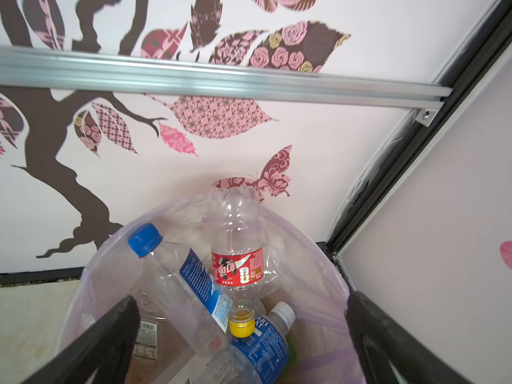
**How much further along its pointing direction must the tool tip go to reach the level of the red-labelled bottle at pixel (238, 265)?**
11.0 cm.

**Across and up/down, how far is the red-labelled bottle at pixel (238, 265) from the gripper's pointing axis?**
0.7 cm to the left and 9.1 cm down.

